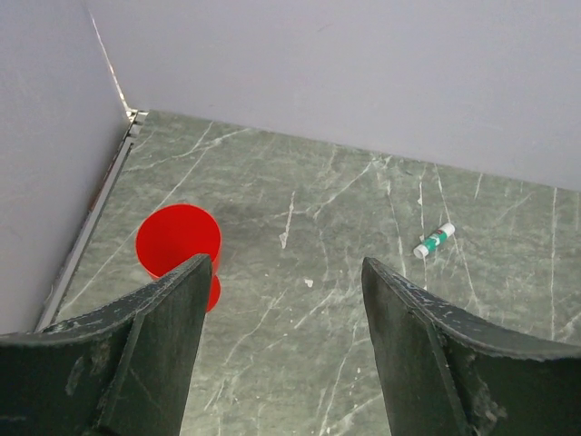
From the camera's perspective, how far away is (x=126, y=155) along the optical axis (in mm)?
599

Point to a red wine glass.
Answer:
(179,238)

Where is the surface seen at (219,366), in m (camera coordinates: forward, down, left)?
(0.453, 0.187, 0.090)

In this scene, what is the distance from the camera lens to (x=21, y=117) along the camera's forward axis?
39.3cm

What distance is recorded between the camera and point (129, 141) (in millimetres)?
614

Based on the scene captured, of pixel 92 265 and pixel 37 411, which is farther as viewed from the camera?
pixel 92 265

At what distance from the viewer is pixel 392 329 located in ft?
0.340

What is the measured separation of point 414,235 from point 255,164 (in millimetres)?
290

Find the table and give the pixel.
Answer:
(345, 201)

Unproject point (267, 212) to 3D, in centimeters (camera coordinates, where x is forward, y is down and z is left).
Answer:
(56.7, -1.3, 3.5)

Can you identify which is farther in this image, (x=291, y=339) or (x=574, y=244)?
(x=574, y=244)

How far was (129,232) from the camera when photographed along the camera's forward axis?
0.522 m

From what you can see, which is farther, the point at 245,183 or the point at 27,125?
the point at 245,183

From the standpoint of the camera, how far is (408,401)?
0.089 meters

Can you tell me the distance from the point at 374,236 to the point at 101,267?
0.409 meters

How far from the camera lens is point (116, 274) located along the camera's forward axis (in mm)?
491

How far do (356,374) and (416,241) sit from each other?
23.4 cm

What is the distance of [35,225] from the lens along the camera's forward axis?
44.7cm

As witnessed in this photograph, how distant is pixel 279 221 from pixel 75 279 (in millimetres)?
298

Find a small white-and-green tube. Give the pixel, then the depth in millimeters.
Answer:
(435,240), 563 millimeters
